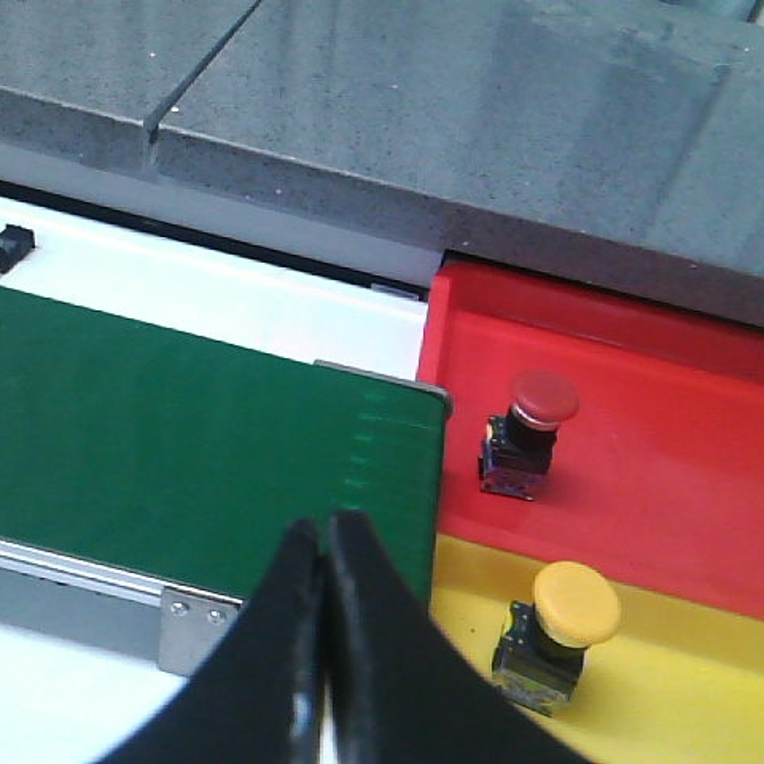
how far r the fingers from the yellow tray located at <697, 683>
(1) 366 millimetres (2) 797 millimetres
1

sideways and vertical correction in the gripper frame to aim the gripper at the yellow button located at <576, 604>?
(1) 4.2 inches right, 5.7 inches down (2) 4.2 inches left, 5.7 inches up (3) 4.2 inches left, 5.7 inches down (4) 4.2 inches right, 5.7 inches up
1

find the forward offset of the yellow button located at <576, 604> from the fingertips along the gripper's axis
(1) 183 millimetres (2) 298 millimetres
1

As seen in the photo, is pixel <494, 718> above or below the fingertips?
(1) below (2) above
1

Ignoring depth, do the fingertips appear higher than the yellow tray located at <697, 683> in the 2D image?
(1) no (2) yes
2

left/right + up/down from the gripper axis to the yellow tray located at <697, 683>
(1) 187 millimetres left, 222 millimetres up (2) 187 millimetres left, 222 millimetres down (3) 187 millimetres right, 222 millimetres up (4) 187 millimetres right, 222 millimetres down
4

